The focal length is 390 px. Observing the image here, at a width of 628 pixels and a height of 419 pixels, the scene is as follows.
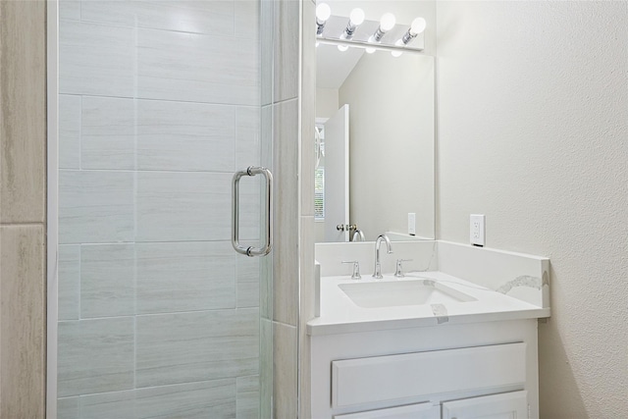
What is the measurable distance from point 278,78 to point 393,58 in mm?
915

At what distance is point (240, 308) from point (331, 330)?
0.31 meters

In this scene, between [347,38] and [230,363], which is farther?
[347,38]

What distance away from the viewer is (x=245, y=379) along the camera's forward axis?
121 cm

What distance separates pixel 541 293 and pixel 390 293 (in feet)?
1.75

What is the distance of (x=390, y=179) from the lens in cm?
181

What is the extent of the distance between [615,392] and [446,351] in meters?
0.42

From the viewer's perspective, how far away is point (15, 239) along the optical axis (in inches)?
25.9

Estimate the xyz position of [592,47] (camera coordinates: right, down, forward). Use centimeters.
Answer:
(76, -44, 106)

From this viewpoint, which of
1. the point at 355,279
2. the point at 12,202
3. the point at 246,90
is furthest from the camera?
the point at 355,279

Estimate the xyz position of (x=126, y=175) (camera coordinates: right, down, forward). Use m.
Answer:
(-0.53, -0.10, 1.10)

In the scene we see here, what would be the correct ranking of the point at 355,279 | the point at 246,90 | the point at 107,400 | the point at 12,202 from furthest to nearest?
the point at 355,279, the point at 246,90, the point at 107,400, the point at 12,202

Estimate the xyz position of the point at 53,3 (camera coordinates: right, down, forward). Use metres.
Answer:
(-0.45, -0.36, 0.67)

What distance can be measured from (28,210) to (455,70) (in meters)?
1.64

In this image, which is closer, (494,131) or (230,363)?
(230,363)

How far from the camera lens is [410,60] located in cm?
185

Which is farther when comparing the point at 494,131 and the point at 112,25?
the point at 494,131

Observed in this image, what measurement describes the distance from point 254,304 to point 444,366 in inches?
23.5

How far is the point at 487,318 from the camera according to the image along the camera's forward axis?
1171 mm

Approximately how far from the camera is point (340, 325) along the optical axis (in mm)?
1071

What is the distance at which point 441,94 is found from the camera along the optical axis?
1.82 meters

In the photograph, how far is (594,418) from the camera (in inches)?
41.9

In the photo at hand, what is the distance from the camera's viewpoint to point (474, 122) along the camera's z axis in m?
1.58
